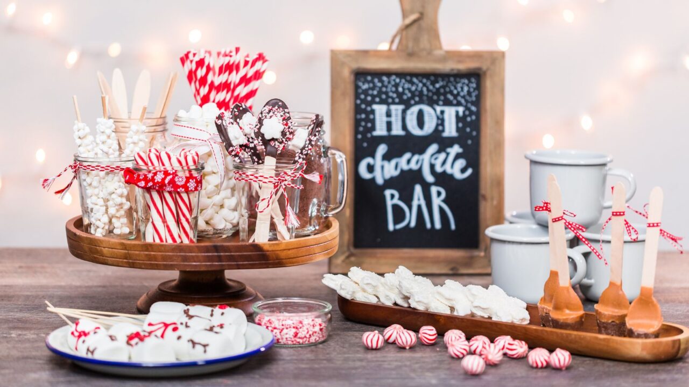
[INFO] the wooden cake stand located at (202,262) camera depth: 1.28 m.
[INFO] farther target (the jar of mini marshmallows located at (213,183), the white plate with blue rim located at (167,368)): The jar of mini marshmallows.
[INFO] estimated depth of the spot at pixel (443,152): 1.59 m.
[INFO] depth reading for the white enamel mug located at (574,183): 1.42 m.
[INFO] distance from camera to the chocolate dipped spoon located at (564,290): 1.23 m.
